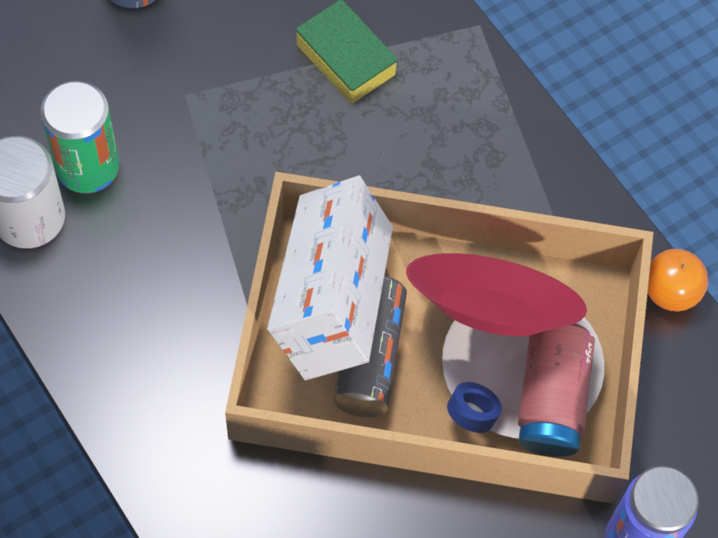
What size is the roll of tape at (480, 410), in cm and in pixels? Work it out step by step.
Physical span ≈ 4.8 cm
Edge pixels: (452, 394), (496, 419)
Span in pixels = √((496 − 452)² + (419 − 394)²) = 51 px
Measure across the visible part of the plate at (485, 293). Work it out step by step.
Physical span ≈ 17.1 cm
Edge pixels: (406, 274), (582, 318)
Span in pixels = √((582 − 406)² + (318 − 274)²) = 181 px
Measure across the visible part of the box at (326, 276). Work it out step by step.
Physical span ≈ 9.9 cm
Edge pixels: (282, 269), (382, 286)
Span in pixels = √((382 − 282)² + (286 − 269)²) = 101 px
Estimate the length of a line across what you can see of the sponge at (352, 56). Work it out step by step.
Physical span ≈ 10.2 cm
Edge pixels: (315, 16), (378, 85)
Span in pixels = √((378 − 315)² + (85 − 16)²) = 93 px
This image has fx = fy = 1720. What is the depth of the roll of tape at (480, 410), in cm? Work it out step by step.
Distance = focal length × physical span ÷ span in pixels = 1720 × 4.8 ÷ 51 = 161.9 cm
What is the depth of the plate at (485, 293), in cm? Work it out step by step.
Distance = focal length × physical span ÷ span in pixels = 1720 × 17.1 ÷ 181 = 162.5 cm
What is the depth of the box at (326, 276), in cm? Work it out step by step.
Distance = focal length × physical span ÷ span in pixels = 1720 × 9.9 ÷ 101 = 168.6 cm
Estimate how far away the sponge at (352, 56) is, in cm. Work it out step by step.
Distance = focal length × physical span ÷ span in pixels = 1720 × 10.2 ÷ 93 = 188.6 cm
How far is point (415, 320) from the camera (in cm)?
173.0
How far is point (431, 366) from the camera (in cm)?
170.9
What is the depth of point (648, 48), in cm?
297.8
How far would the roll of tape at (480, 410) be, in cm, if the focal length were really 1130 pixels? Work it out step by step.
Distance = focal length × physical span ÷ span in pixels = 1130 × 4.8 ÷ 51 = 106.4 cm
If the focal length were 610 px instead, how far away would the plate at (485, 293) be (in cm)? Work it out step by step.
Distance = focal length × physical span ÷ span in pixels = 610 × 17.1 ÷ 181 = 57.6 cm
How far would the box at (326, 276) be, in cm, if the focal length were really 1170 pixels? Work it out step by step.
Distance = focal length × physical span ÷ span in pixels = 1170 × 9.9 ÷ 101 = 114.7 cm
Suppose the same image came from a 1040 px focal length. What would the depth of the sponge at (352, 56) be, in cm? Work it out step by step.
Distance = focal length × physical span ÷ span in pixels = 1040 × 10.2 ÷ 93 = 114.1 cm
